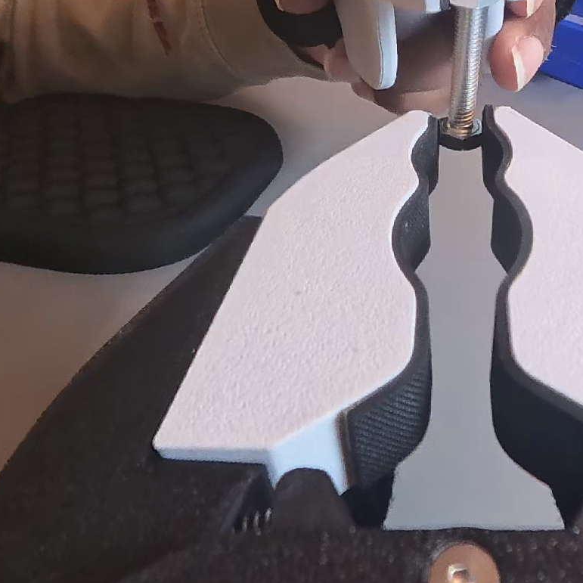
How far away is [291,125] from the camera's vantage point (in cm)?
36.9

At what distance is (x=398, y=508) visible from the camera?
197 millimetres

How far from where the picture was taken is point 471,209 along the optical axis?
0.286 m

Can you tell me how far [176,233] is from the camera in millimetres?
290

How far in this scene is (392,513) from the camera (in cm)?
19.6

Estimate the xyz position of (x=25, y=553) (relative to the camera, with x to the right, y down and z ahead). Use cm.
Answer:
(-2.1, 2.2, 7.0)

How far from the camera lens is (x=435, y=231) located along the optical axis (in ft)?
0.917

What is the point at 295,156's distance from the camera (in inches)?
13.55

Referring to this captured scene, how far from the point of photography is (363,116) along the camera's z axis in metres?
0.367

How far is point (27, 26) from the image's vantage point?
1.163 feet
